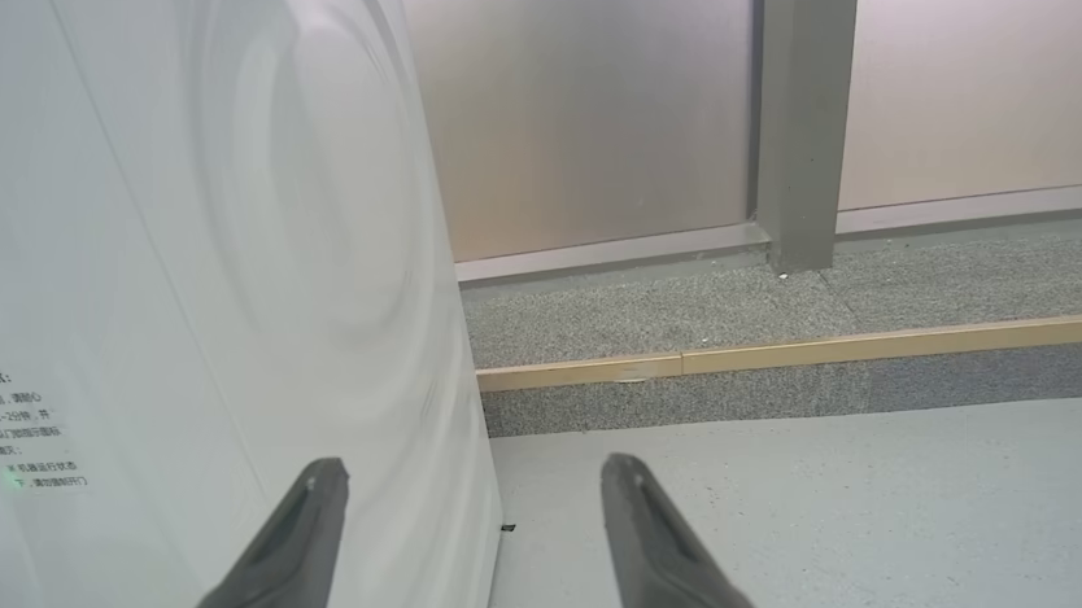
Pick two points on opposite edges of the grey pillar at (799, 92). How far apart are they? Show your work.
True size ≈ 12.1 cm
Edges: (760, 90), (848, 96)
Size in pixels = √((848 - 760)² + (96 - 90)²) = 88 px
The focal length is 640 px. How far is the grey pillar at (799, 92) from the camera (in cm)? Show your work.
Depth = focal length · true size / size in pixels = 640 · 12.1 / 88 = 88.0 cm
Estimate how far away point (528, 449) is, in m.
0.943
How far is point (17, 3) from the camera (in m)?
0.176
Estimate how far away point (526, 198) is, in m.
1.117
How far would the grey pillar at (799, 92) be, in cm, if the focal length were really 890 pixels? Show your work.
Depth = focal length · true size / size in pixels = 890 · 12.1 / 88 = 122.4 cm
